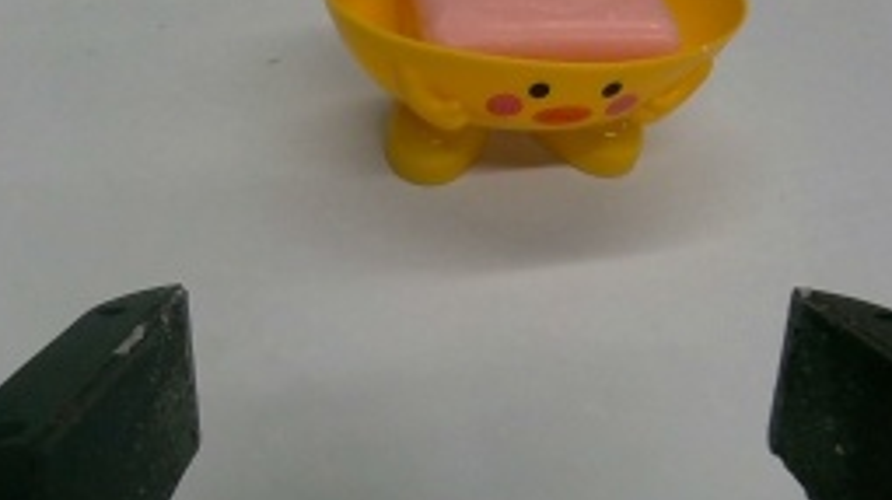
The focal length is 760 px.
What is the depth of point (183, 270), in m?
0.217
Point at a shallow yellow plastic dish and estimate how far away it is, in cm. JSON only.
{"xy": [442, 82], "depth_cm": 20.5}
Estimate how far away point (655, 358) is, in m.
0.219
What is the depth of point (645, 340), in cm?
22.2
